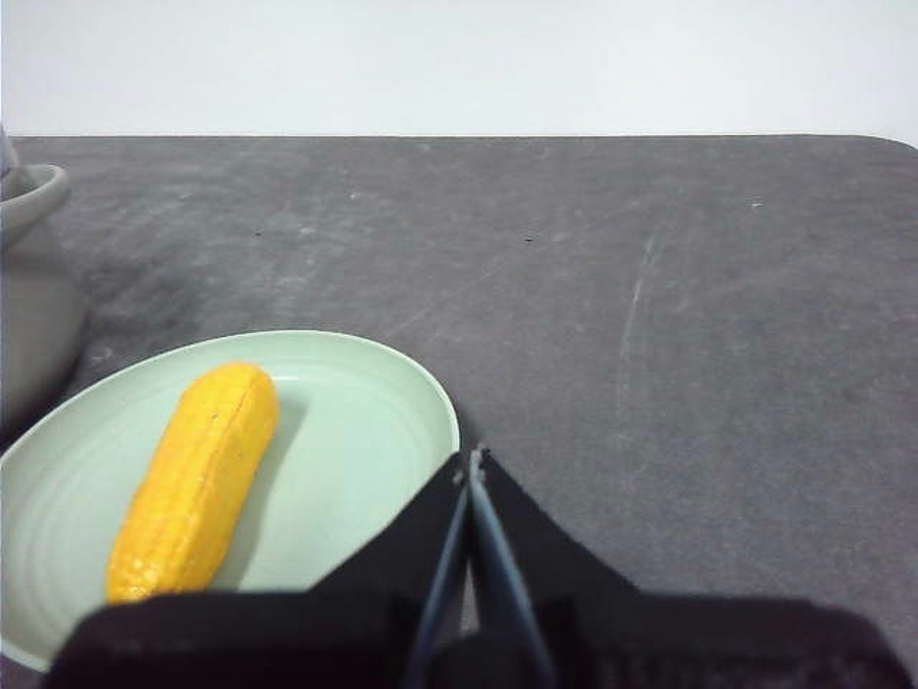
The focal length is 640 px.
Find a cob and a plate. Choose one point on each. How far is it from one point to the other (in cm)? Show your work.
Cob: pixel (198, 478), depth ≈ 25.0 cm
Plate: pixel (360, 432), depth ≈ 32.0 cm
Gap in the image plane ≈ 5.1 cm
Depth gap = 32.0 - 25.0 = 7.0 cm
Distance = √(gap in the image plane² + depth gap²) = √(5.1² + 7.0²) = 8.7 cm
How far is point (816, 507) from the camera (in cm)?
27.4
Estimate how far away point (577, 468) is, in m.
0.30
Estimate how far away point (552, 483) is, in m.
0.29
